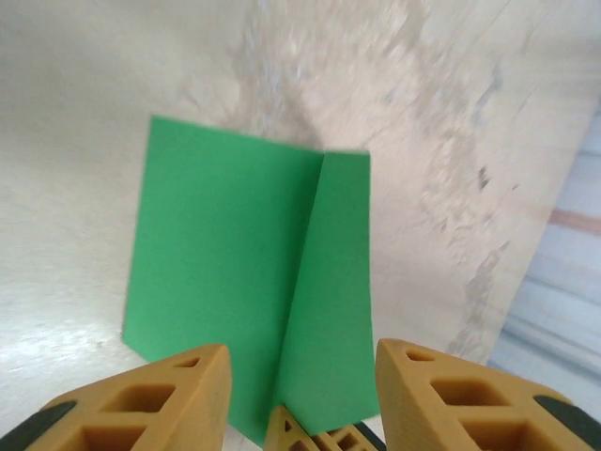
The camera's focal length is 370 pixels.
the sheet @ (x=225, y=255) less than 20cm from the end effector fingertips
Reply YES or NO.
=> YES
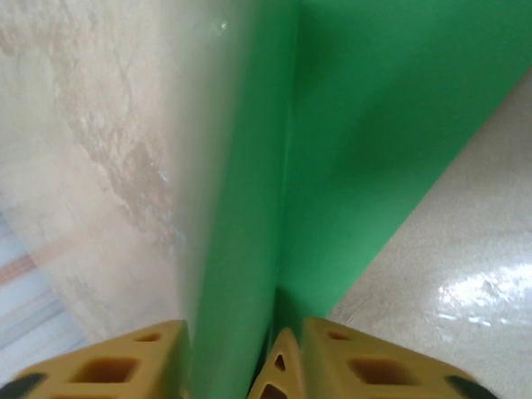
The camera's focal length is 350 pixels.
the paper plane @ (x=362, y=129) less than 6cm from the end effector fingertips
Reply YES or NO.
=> NO
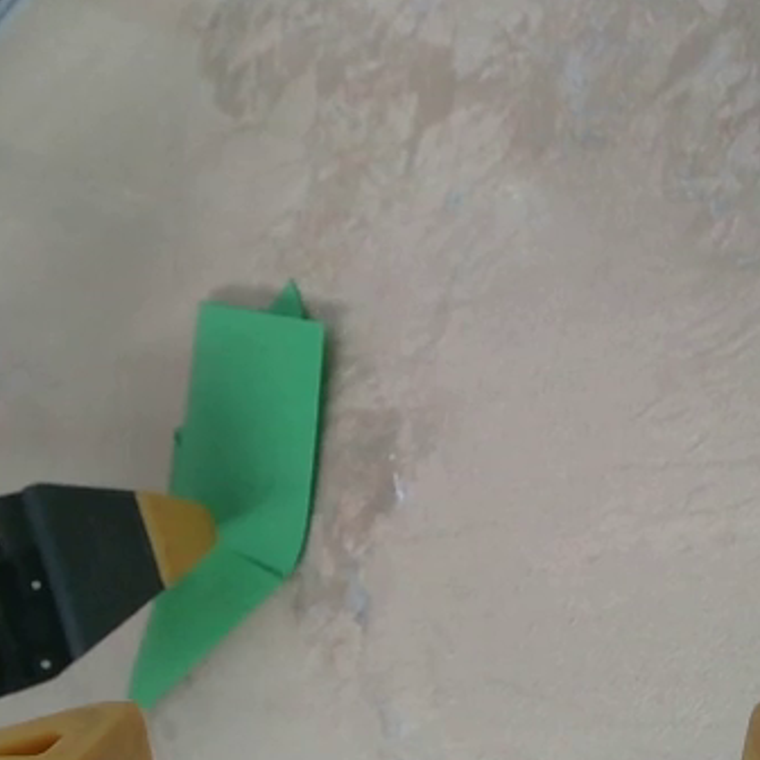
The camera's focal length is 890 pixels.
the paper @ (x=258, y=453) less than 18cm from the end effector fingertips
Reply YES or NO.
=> NO
